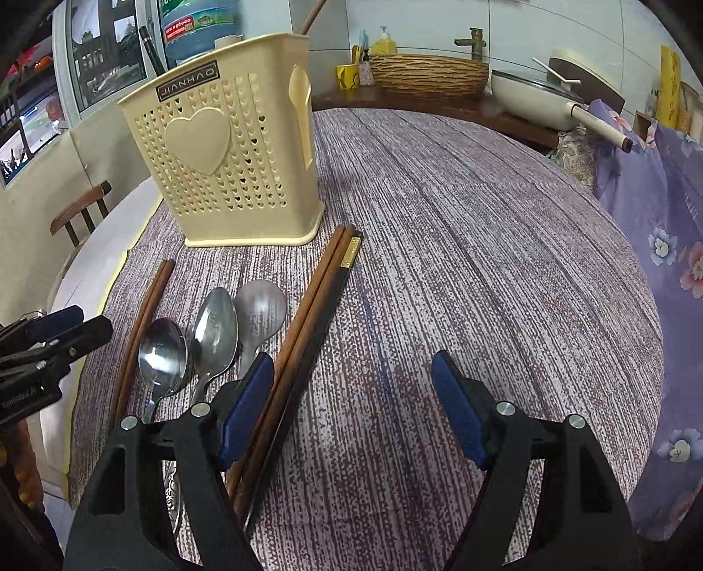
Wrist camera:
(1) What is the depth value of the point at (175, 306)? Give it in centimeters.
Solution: 17cm
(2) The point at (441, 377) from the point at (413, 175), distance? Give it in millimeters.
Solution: 234mm
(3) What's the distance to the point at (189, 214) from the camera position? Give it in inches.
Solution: 8in
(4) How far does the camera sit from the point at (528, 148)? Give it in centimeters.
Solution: 35cm
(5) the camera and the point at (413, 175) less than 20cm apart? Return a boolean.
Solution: False
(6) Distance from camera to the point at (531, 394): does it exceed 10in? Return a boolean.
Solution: False
